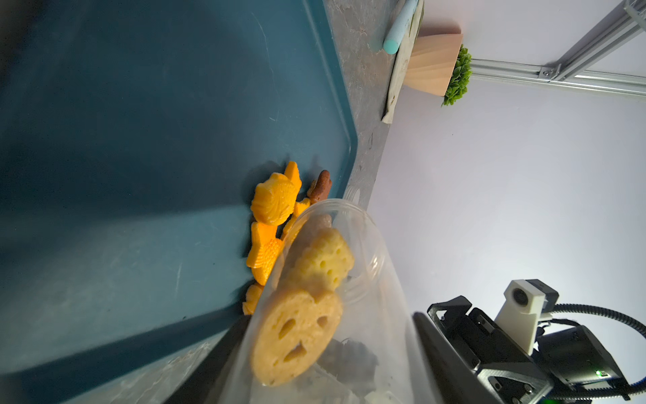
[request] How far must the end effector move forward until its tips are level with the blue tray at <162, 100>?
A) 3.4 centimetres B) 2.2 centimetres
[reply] A
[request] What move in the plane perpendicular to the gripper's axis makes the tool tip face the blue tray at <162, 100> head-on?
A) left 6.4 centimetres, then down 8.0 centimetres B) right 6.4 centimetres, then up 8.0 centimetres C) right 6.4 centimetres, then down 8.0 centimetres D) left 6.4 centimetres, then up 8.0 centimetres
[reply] D
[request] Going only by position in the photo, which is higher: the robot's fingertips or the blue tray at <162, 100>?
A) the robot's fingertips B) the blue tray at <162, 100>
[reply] B
